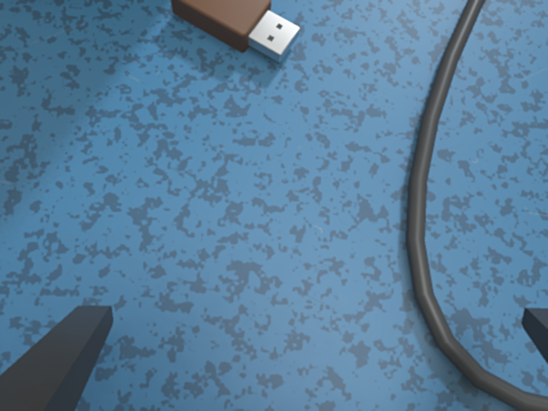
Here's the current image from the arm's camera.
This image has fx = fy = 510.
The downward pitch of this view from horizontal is 72°.
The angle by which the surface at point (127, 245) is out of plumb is 90°.
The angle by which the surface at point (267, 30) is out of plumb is 90°.
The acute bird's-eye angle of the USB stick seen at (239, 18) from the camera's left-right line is 31°.
